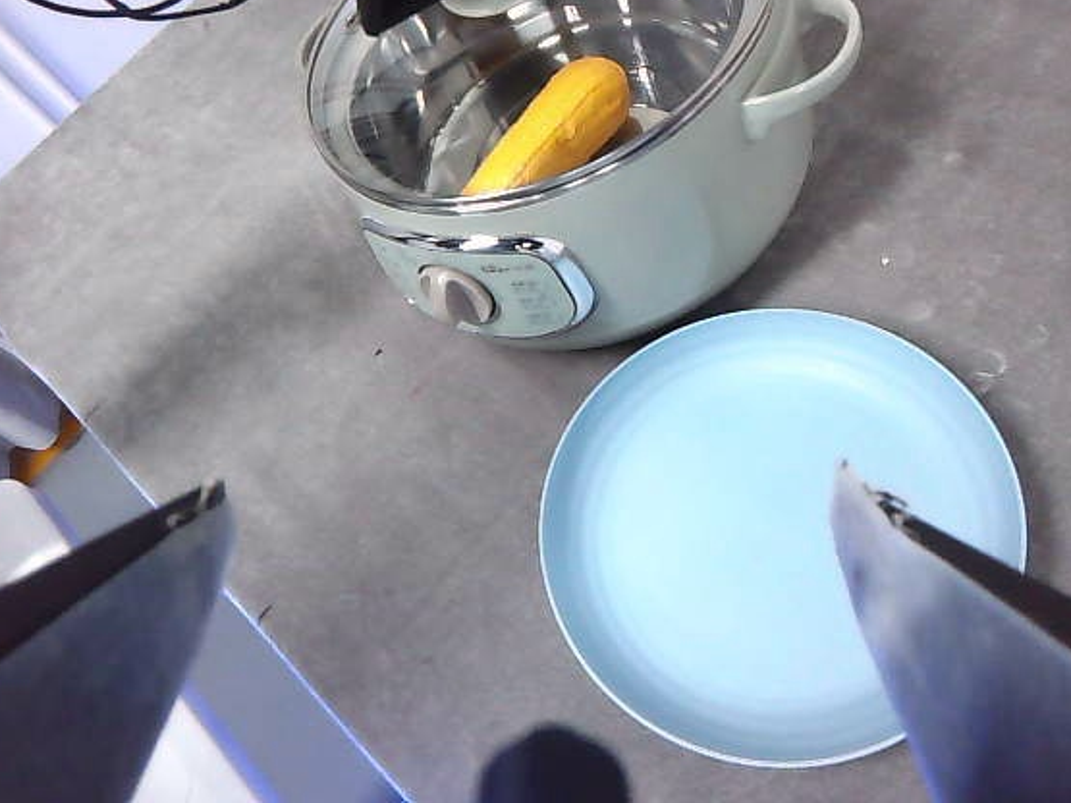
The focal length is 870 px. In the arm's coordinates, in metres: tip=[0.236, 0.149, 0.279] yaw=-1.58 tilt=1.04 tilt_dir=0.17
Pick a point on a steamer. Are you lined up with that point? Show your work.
Steamer: at (653, 224)
Spot straight below the gripper: (732, 800)
Offset right in the image ~ 0.004 m
Offset up in the image ~ 0.208 m
Image right, in the arm's axes = (cos(yaw), sin(yaw)) = (cos(-1.58), sin(-1.58)) = (-0.009, -1.000)
Image up, in the arm's axes = (-sin(yaw), cos(yaw)) = (1.000, -0.009)
Move = offset right * image right + offset up * image up = 0.004 * (-0.009, -1.000) + 0.208 * (1.000, -0.009) = (0.208, -0.006) m
Target = tip + move = (0.236, 0.149) + (0.208, -0.006) = (0.444, 0.143) m
Length of the move = sqrt(0.208**2 + (-0.006)**2) = 0.208 m
Lined up (within 0.02 m)? 0.208 >= 0.02, so no
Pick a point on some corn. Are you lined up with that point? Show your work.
Corn: at (552, 124)
Spot straight below the gripper: (732, 800)
Offset right in the image ~ -0.043 m
Offset up in the image ~ 0.301 m
Image right, in the arm's axes = (cos(yaw), sin(yaw)) = (cos(-1.58), sin(-1.58)) = (-0.009, -1.000)
Image up, in the arm's axes = (-sin(yaw), cos(yaw)) = (1.000, -0.009)
Move = offset right * image right + offset up * image up = -0.043 * (-0.009, -1.000) + 0.301 * (1.000, -0.009) = (0.301, 0.040) m
Target = tip + move = (0.236, 0.149) + (0.301, 0.040) = (0.537, 0.189) m
Length of the move = sqrt(0.301**2 + 0.040**2) = 0.304 m
Lined up (within 0.02 m)? 0.304 >= 0.02, so no
